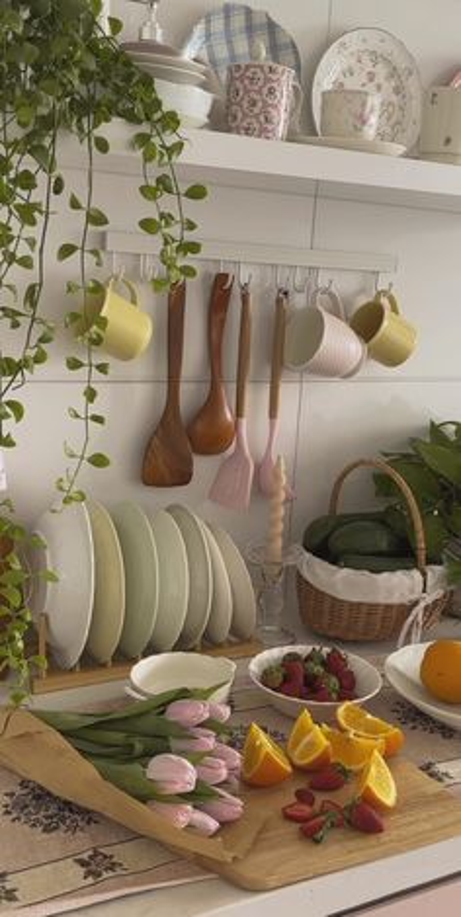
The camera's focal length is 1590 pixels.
the bouquet of tulip z-depth ... 6 ft
the white ceramic bowl seen at <313, 707> distance from viewpoint ... 7 ft
depth reading for the wooden cooking spoon seen at <170, 426> ... 7 ft
measured depth of the pink utensil seen at <239, 457> ... 8 ft
front-most of the surface at <290, 670>, the surface at <299, 414> ... The surface at <290, 670>
distance from camera to the wicker basket ... 7 ft
